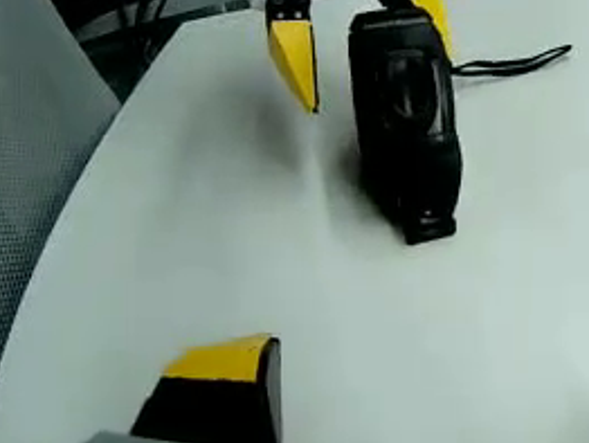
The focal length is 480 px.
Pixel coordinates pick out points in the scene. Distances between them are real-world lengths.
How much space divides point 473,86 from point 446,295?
7.56 inches

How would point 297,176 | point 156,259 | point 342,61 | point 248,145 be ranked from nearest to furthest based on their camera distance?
point 156,259 < point 297,176 < point 248,145 < point 342,61

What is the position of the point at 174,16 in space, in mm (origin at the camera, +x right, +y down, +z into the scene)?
(-313, -452, 1042)

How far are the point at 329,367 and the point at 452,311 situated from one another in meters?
0.053

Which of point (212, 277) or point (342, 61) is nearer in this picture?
point (212, 277)

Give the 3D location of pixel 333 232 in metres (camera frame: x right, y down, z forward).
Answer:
(0.019, 0.005, 0.231)

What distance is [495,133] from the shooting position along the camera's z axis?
263 mm

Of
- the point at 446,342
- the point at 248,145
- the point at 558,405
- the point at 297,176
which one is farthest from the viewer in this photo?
the point at 248,145

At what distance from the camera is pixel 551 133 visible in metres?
0.251

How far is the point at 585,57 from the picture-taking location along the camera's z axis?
31.7 centimetres

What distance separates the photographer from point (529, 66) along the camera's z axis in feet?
1.029

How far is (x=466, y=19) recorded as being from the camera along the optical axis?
42.5 centimetres

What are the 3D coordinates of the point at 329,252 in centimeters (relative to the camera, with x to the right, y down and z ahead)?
(1.6, 1.4, 22.1)

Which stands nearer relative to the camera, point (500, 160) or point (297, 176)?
point (500, 160)

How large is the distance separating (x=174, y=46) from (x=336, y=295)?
41.8 centimetres

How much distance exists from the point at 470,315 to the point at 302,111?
203mm

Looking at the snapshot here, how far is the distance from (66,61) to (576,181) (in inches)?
15.65

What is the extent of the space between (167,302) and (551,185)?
199 millimetres

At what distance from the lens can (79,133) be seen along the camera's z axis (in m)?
0.367

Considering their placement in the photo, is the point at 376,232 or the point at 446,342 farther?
the point at 376,232

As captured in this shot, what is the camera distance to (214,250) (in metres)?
0.238

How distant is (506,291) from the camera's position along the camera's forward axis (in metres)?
0.179

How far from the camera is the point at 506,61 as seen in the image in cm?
31.8
